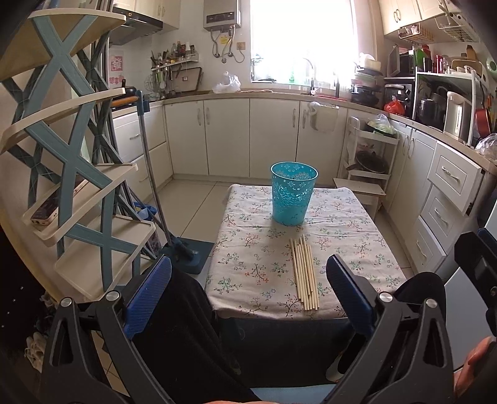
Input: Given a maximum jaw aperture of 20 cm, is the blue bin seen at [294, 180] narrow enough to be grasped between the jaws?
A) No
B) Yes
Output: B
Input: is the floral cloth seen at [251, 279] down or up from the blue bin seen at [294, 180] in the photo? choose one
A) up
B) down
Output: B
